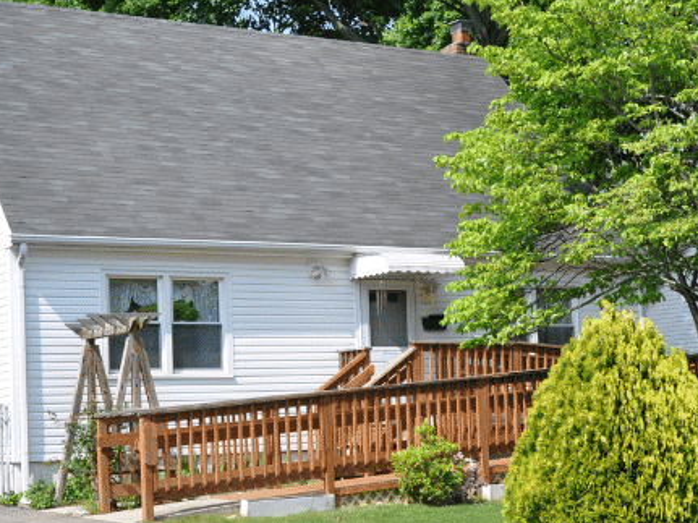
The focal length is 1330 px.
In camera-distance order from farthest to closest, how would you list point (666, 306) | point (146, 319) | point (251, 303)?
point (666, 306) > point (251, 303) > point (146, 319)

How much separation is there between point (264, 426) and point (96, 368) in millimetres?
2904

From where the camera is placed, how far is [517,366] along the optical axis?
1867cm

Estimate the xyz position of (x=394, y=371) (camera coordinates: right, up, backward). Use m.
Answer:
(0.60, -1.45, -17.52)

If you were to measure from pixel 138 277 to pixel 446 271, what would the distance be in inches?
179

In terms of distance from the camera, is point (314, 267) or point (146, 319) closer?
point (146, 319)

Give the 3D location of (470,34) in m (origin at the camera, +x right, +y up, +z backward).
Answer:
(2.80, 5.23, -30.48)

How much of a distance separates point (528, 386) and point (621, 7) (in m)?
5.24

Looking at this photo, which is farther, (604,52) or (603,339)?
(604,52)

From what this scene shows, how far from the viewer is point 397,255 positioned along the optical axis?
1994cm

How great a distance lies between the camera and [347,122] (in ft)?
76.4

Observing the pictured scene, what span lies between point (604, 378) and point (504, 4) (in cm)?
678

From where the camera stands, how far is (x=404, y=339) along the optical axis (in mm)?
21091

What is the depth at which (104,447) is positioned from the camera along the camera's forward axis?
1510 cm

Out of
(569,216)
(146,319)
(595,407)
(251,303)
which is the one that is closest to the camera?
(595,407)

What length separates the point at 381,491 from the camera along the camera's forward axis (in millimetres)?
15745

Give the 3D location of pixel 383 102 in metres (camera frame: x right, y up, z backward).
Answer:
(0.63, 2.91, -24.32)

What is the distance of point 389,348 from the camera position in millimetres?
19991

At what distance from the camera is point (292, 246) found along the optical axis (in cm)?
1958

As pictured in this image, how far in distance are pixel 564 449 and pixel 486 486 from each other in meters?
7.01

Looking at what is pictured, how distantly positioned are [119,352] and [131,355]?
245cm

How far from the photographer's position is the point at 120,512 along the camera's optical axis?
605 inches

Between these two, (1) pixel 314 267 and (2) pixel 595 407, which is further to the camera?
(1) pixel 314 267
